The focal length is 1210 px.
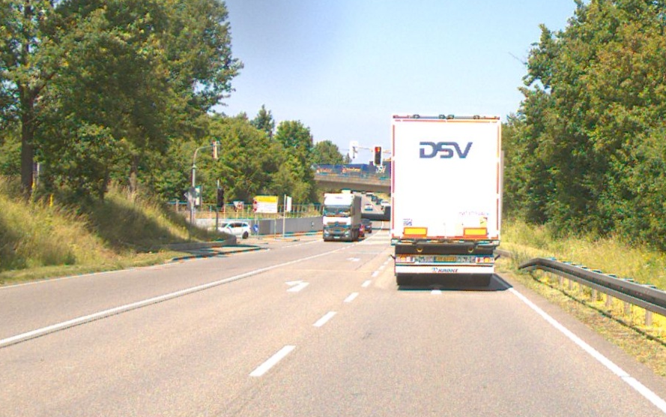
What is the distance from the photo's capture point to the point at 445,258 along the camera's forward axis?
28176 mm

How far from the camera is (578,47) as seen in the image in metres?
56.3

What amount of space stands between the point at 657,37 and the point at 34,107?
2568cm

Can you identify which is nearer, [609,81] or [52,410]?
[52,410]

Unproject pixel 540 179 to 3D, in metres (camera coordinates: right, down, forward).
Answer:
(11.91, -1.60, 68.89)

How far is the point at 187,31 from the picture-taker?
64999mm

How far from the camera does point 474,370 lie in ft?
41.9

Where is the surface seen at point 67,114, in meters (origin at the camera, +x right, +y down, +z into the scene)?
(-10.91, -3.71, 51.83)

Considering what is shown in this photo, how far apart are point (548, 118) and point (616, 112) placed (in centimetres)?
1245

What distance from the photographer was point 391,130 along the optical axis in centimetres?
2752

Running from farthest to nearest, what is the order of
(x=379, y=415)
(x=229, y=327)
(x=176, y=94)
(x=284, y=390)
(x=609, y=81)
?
(x=176, y=94)
(x=609, y=81)
(x=229, y=327)
(x=284, y=390)
(x=379, y=415)

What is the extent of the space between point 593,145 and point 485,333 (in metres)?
34.3

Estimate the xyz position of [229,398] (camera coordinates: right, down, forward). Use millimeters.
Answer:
(-895, 1579, 10718)

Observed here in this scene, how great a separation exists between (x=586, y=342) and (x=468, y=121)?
40.8ft

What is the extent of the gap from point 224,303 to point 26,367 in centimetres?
1027

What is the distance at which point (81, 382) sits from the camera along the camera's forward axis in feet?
38.6

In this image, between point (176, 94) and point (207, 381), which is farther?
point (176, 94)

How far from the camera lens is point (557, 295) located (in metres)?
26.2

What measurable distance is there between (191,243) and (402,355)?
4742 centimetres

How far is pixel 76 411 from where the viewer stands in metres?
9.96

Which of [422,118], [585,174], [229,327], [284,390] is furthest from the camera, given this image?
[585,174]

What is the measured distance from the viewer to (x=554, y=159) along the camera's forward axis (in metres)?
60.1

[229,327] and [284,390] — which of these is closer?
[284,390]
